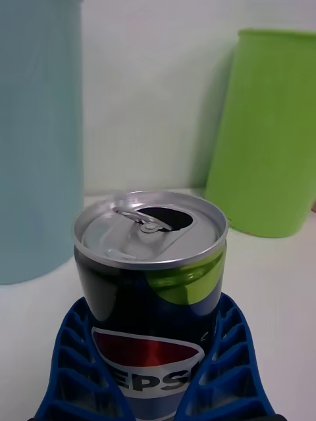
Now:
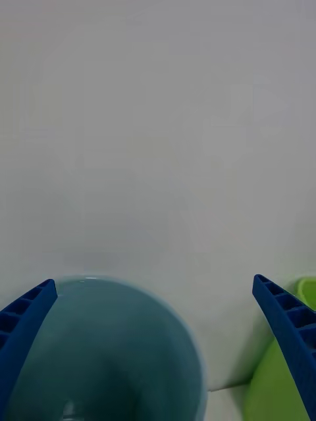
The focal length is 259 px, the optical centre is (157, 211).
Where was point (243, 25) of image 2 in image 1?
out of view
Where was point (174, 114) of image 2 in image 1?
out of view
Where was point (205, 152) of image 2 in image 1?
out of view
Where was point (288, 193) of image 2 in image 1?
out of view
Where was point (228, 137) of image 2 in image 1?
out of view
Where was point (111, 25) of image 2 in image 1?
out of view
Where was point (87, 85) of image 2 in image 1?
out of view
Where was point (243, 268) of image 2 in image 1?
[173, 4]
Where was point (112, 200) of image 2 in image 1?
out of view
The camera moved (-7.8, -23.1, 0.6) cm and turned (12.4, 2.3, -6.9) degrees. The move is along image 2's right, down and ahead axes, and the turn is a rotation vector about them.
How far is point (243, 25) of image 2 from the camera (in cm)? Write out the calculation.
In image 1: out of view, so can't triangulate
Depth ≈ 21.8 cm
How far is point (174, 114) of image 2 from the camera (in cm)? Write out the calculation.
In image 1: out of view, so can't triangulate
Depth ≈ 22.7 cm
